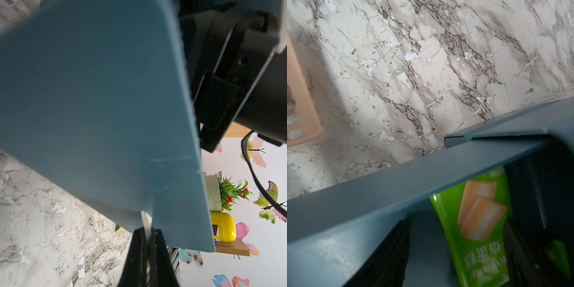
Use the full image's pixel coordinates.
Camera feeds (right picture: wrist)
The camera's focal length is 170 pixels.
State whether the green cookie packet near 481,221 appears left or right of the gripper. The green cookie packet near 481,221? right.
